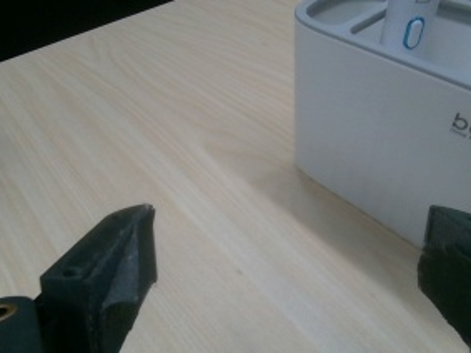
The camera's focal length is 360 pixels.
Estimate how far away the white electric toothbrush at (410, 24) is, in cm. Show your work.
Physical size ≈ 2.2 cm
Endpoints: (384, 19), (428, 28)
Size in the image = √((428 - 384)² + (28 - 19)²) = 45 px
Depth = focal length · physical size / size in the image = 360 · 2.2 / 45 = 17.6 cm
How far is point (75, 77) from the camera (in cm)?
37.7
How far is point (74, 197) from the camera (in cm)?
26.7
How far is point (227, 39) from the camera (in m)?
0.42
